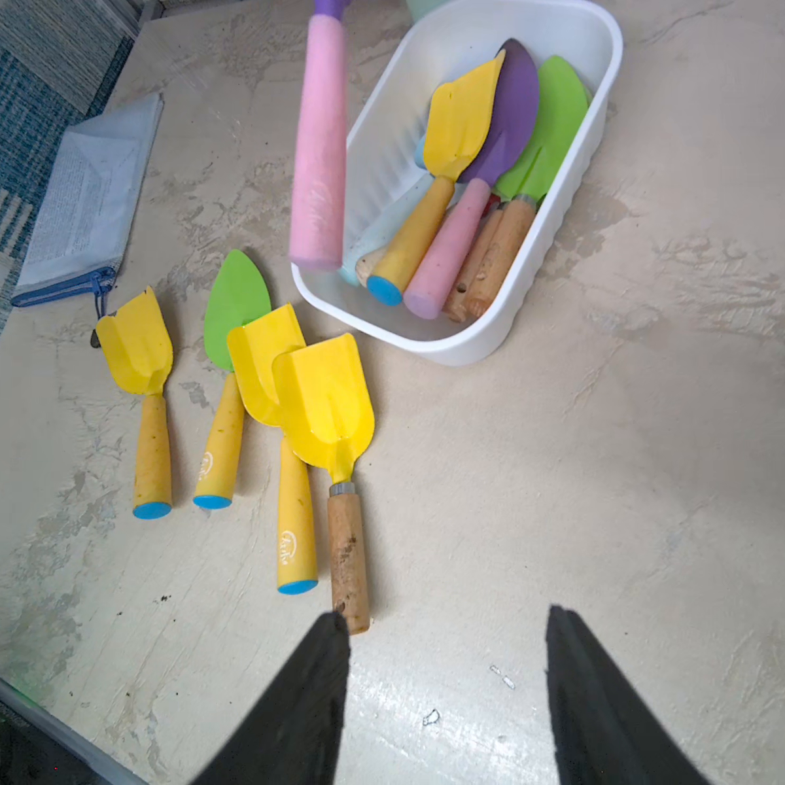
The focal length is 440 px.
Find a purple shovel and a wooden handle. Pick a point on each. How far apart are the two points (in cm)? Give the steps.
Purple shovel: pixel (514, 112), depth ≈ 31.5 cm
Wooden handle: pixel (519, 214), depth ≈ 29.3 cm
Gap across the image ≈ 7.6 cm
Depth gap = 31.5 - 29.3 = 2.2 cm
Total distance = sqrt(gap across the image^2 + depth gap^2) = sqrt(7.6^2 + 2.2^2) = 7.9 cm
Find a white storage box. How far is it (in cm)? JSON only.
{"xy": [462, 34], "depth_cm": 35.6}
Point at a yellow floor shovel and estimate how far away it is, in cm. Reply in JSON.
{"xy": [135, 339], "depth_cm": 40.9}
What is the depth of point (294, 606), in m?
0.31
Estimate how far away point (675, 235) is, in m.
0.30
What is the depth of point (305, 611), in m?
0.31
